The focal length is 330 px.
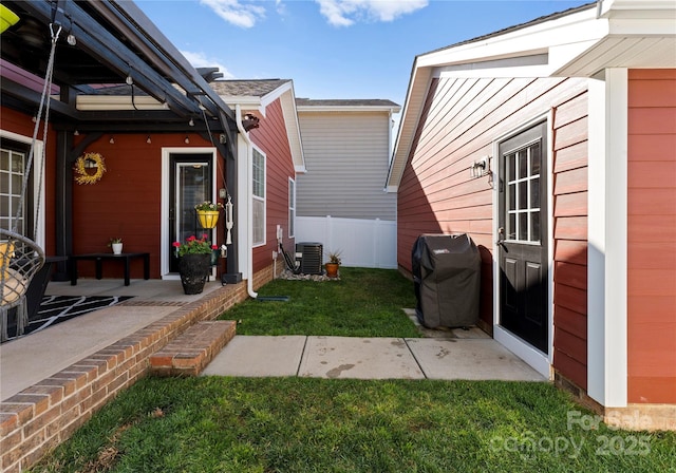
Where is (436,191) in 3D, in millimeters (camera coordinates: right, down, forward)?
(1771, -805, 5852)

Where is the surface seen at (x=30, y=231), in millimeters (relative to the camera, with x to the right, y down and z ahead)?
(-4406, -68, 4668)

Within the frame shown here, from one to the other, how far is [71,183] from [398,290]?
5.87 metres

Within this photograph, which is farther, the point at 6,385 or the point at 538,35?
the point at 538,35

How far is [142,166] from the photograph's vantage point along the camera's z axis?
5309 mm

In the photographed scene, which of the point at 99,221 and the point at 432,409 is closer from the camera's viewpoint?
the point at 432,409

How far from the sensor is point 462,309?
387 cm

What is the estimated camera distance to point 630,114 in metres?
2.12

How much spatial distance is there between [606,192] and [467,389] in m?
1.67

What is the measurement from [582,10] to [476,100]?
86.7 inches

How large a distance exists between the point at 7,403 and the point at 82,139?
16.0ft

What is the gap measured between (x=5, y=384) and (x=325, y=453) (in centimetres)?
181

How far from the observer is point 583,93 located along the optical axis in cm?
230

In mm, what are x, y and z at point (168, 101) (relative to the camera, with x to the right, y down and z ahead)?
(-2046, -1625, 3938)

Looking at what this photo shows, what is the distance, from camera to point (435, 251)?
3.83m

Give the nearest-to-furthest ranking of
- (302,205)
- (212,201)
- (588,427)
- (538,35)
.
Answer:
1. (588,427)
2. (538,35)
3. (212,201)
4. (302,205)

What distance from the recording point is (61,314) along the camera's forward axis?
327cm

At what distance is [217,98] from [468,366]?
13.8 feet

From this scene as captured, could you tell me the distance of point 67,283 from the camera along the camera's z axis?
16.0 ft

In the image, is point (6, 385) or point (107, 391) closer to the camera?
point (6, 385)

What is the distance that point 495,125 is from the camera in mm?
3680

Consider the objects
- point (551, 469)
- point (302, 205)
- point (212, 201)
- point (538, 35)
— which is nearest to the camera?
point (551, 469)

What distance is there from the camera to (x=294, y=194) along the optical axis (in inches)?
400
